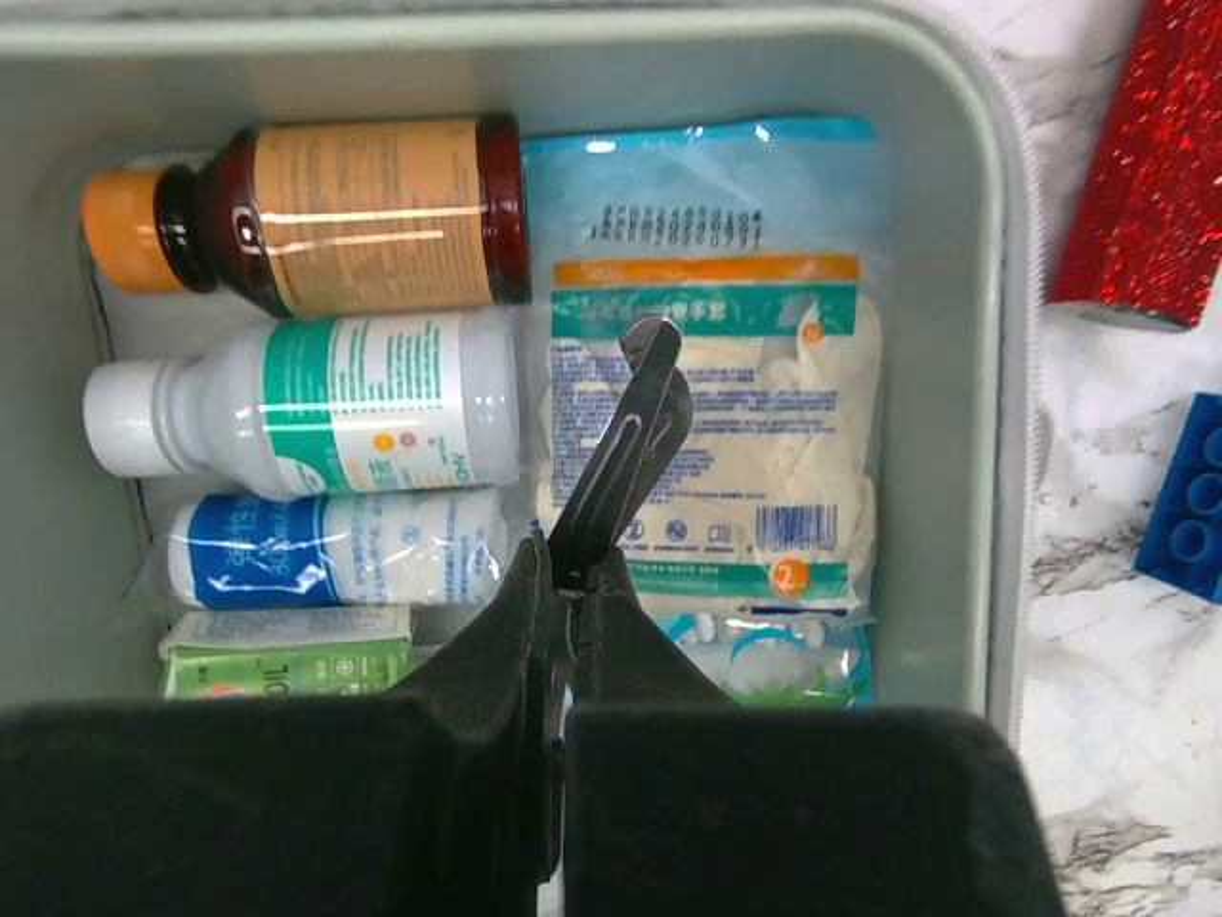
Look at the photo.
1. Determine the physical width of the brown bottle. Roughly is fine. Don't use digits.
Four centimetres.
2. Which object lies further away from the lens, the brown bottle or the green packet?
The green packet.
3. how far between the brown bottle near (x=379, y=214) and the green packet near (x=329, y=650)
Roughly is fine. Don't use digits.
Eleven centimetres.
4. how long the brown bottle in real life
Roughly is fine. Don't use digits.
Ten centimetres.
